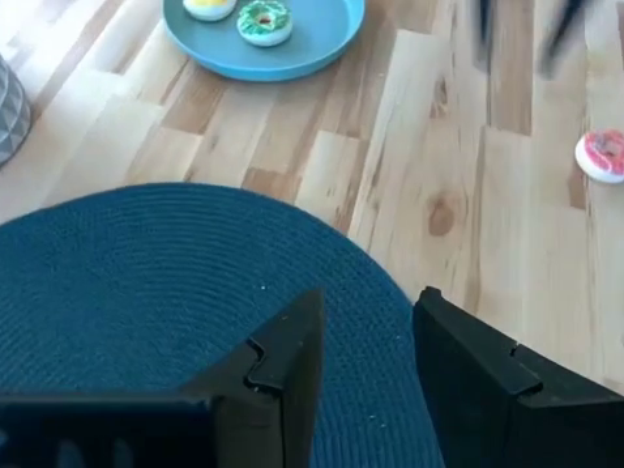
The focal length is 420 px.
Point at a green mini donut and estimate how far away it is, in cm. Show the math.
Pixel: (265, 22)
Edge pixels: (236, 23), (291, 23)
Size in pixels = 291 - 236 = 55 px
Real size ≈ 5.1 cm
Depth = focal length × real size / size in pixels = 420 × 5.1 / 55 = 38.9 cm
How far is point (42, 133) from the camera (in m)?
0.337
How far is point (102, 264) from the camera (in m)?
0.289
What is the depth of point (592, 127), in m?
0.378
